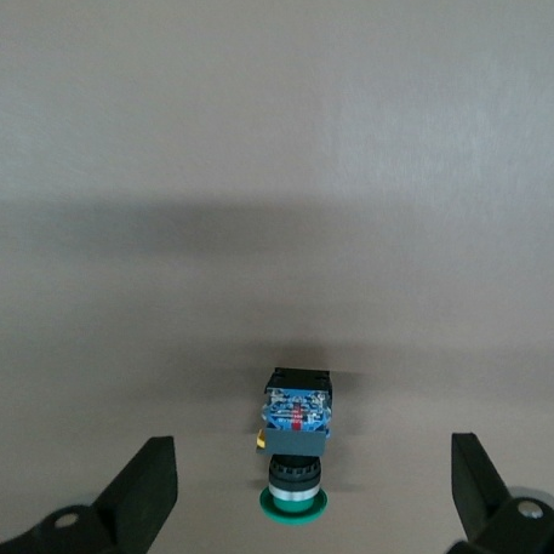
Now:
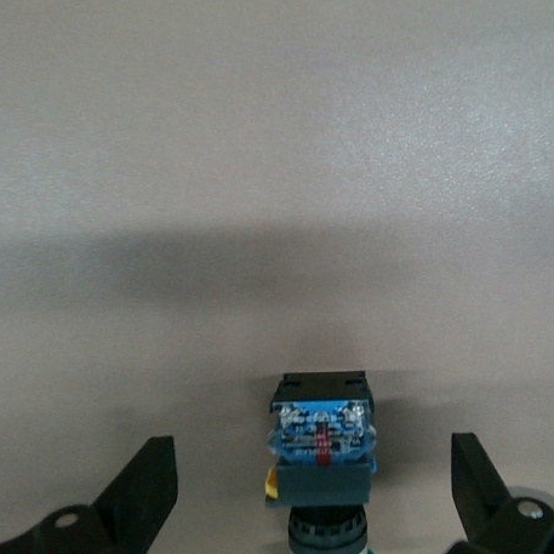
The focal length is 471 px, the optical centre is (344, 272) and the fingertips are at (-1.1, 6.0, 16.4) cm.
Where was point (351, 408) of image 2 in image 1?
[316, 396]
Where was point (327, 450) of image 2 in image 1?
[299, 420]
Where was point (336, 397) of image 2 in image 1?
[308, 387]
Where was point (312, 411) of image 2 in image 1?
[291, 395]
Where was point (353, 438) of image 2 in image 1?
[316, 414]
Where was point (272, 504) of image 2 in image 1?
[260, 451]
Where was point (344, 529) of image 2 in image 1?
[305, 471]
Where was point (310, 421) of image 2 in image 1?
[290, 401]
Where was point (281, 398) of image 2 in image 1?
[273, 385]
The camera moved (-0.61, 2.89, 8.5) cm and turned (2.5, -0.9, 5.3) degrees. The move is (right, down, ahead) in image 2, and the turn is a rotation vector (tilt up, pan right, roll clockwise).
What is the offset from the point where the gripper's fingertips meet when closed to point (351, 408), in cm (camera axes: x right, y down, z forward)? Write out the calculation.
Same point in image 1: (316, 396)
Lens distortion: small
Without the rotation = (316, 396) rotated by (-2.5, 0.9, -5.3) degrees = (336, 420)
Disparity in x = 336 − 351 = -15 px
Pixels from centre = 336 − 344 = -8 px
Depth = (focal length × move right − pixels from centre × move ahead) ÷ disparity = (471 × (-0.61) − (-8) × 8.5) ÷ (-15) = (-287.31 − (-68)) ÷ (-15) = -219.31 ÷ (-15) = 14.6 cm
Right of the camera = (x − centre x) × depth ÷ focal length = (351 − 344) × 14.6 ÷ 471 = 0.2 cm
Down from the camera = (y − centre y) × depth ÷ focal length = (408 − 272) × 14.6 ÷ 471 = 4.2 cm
From the fingertips = (right, down, depth) − fingertips = (0.2, 4.2, 14.6) − (-1.1, 6.0, 16.4) = (1.3, -1.8, -1.8) cm
Between the fingers? no
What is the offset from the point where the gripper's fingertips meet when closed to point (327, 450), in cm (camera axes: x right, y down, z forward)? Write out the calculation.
Same point in image 1: (299, 420)
Lens distortion: small
Without the rotation = (299, 420) rotated by (-2.5, 0.9, -5.3) degrees = (321, 446)
Disparity in x = 321 − 327 = -6 px, too small to triangulate
Depth by eye ≈ 15.1 cm
Right of the camera = (x − centre x) × depth ÷ focal length = (327 − 344) × 15.1 ÷ 471 = -0.5 cm
Down from the camera = (y − centre y) × depth ÷ focal length = (450 − 272) × 15.1 ÷ 471 = 5.7 cm
From the fingertips = (right, down, depth) − fingertips = (-0.5, 5.7, 15.1) − (-1.1, 6.0, 16.4) = (0.6, -0.3, -1.3) cm
Between the fingers? yes
